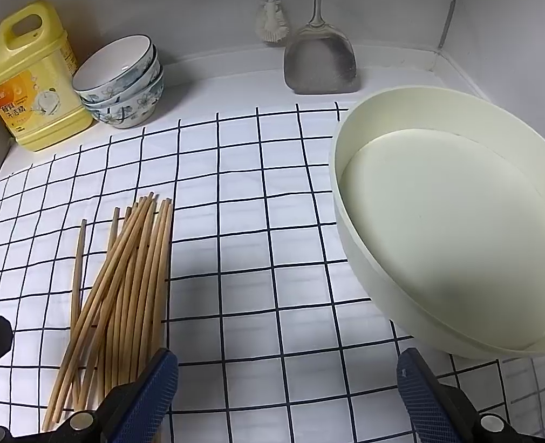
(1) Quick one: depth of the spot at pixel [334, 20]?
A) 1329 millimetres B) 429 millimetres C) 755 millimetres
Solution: B) 429 millimetres
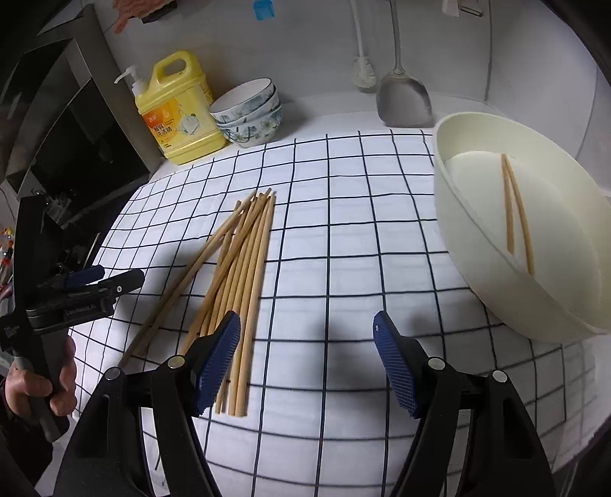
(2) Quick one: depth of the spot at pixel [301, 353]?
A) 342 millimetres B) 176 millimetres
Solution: B) 176 millimetres
